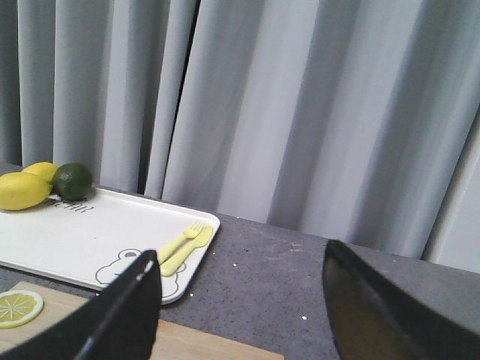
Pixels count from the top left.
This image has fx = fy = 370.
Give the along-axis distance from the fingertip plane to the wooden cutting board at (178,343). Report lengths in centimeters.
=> That'd be 21 centimeters.
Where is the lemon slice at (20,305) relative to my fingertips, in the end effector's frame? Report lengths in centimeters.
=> Using the gripper's own axes, the move from the fingertips to the lemon slice at (20,305) is 24 centimeters to the left, 21 centimeters down and 23 centimeters forward.
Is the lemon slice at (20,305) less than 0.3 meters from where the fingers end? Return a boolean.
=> false
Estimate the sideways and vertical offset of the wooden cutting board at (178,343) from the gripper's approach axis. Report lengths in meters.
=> It's 0.07 meters to the left and 0.24 meters down.
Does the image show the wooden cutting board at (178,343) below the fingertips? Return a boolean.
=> True.
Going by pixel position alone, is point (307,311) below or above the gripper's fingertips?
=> In the 2D image, point (307,311) is below the gripper's fingertips.
